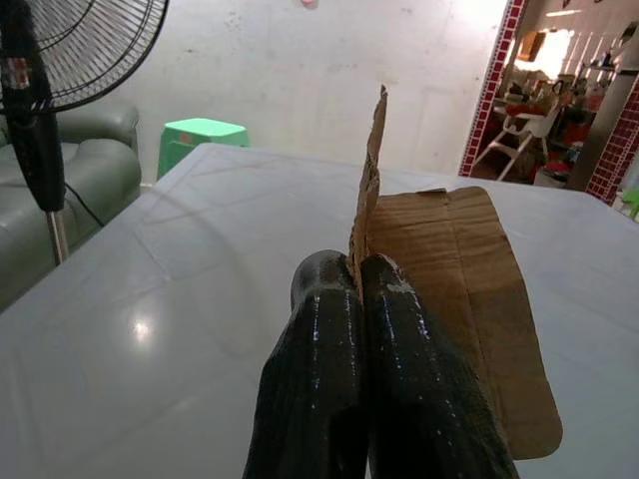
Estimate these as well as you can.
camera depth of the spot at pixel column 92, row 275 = 13 inches
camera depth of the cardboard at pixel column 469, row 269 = 6 inches
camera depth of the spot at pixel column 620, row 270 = 19 inches
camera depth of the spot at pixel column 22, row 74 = 22 inches
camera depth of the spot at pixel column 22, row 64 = 22 inches
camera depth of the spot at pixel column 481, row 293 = 5 inches
